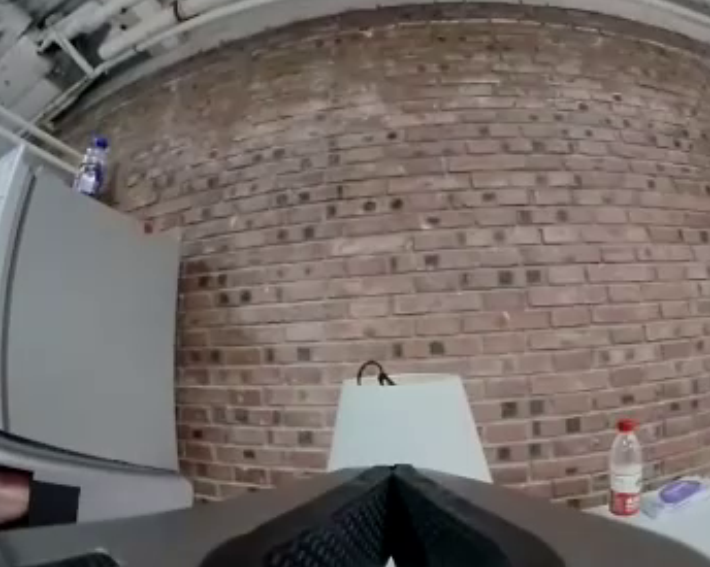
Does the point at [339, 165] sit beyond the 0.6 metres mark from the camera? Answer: yes
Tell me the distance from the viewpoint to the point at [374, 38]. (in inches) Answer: around 41.3 inches
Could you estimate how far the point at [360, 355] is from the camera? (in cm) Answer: around 80.3 centimetres
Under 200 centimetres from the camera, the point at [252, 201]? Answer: yes
